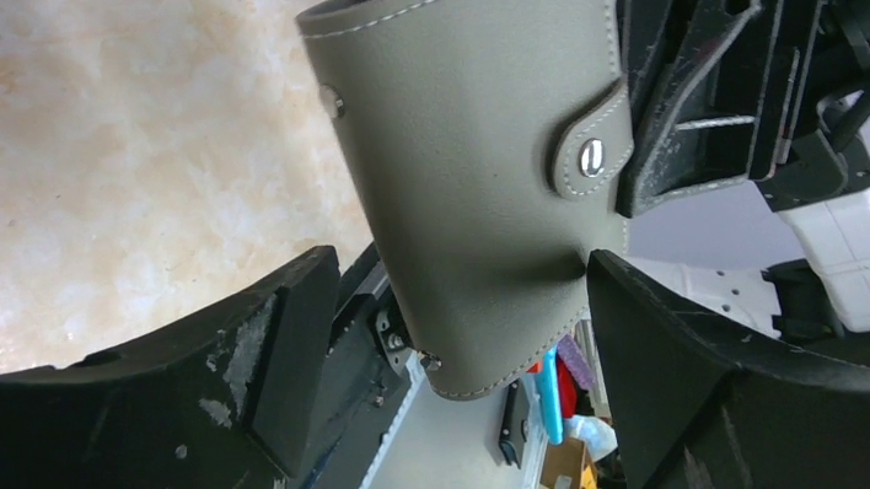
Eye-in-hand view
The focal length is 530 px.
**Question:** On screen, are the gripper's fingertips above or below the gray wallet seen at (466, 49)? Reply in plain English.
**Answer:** In the picture, the gripper's fingertips are below the gray wallet seen at (466, 49).

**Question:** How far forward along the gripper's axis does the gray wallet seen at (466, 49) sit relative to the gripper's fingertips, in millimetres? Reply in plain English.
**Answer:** Estimated 7 millimeters.

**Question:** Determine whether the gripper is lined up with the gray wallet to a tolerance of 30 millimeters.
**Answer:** No

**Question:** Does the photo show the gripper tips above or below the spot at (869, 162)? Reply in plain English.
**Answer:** In the photo, the gripper tips are below the spot at (869, 162).

